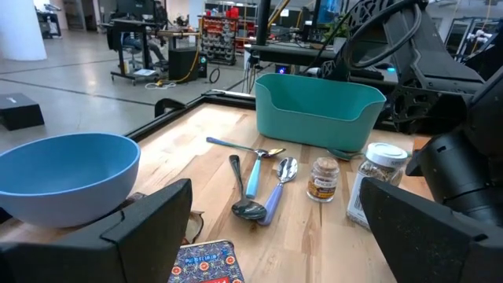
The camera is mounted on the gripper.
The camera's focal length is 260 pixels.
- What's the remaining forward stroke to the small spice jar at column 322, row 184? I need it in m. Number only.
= 0.222
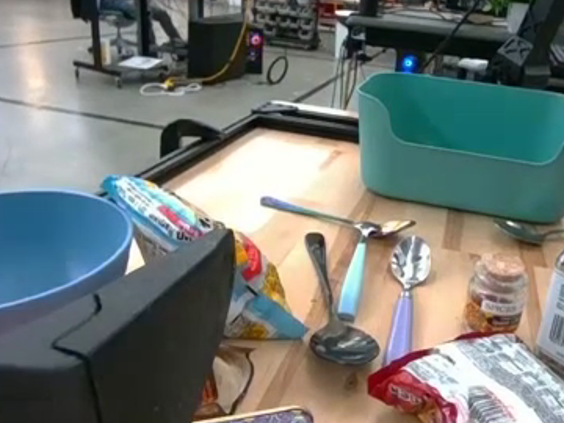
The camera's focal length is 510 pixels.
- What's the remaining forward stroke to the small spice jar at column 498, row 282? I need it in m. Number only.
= 0.213
